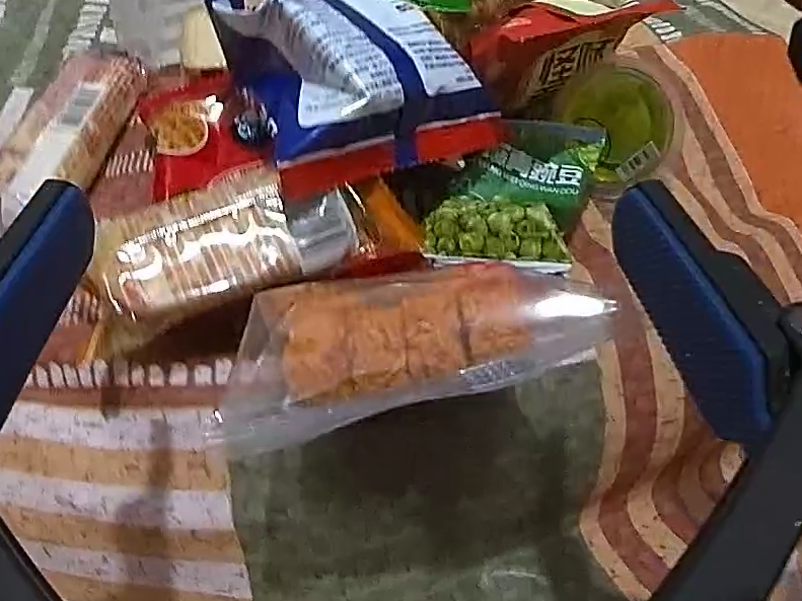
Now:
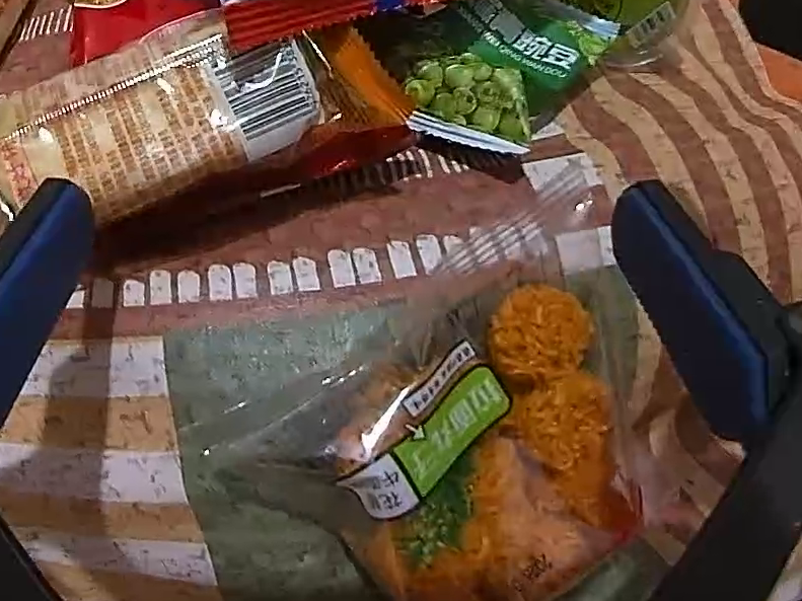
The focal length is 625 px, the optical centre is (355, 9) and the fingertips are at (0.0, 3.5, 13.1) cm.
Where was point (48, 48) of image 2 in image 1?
[131, 182]
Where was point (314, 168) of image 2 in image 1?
[352, 281]
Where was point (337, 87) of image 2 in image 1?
[368, 223]
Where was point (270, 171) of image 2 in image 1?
[318, 283]
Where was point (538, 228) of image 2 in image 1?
[533, 331]
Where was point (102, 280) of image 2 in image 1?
[179, 364]
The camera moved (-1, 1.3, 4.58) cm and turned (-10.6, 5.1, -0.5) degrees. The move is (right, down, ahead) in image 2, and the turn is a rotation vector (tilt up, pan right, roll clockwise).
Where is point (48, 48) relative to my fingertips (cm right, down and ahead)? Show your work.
Same point in image 1: (131, 182)
Lens distortion: too large to triangulate
Depth ~ 19.3 cm
Right of the camera ~ -10.4 cm
Down from the camera ~ 1.3 cm
Offset = (right, down, depth) - fingertips = (-10.4, 1.3, 19.3) - (0.0, 3.5, 13.1) = (-10.4, -2.2, 6.2) cm
Between the fingers? no
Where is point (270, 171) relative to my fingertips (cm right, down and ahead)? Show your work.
Same point in image 1: (318, 283)
Lens distortion: too large to triangulate
Depth ~ 13.1 cm
Right of the camera = (x - centre x) * depth / focal length = (270 - 355) * 13.1 / 625 = -1.8 cm
Down from the camera = (y - centre y) * depth / focal length = (171 - 9) * 13.1 / 625 = 3.4 cm
Offset = (right, down, depth) - fingertips = (-1.8, 3.4, 13.1) - (0.0, 3.5, 13.1) = (-1.8, -0.1, 0.0) cm
Between the fingers? yes
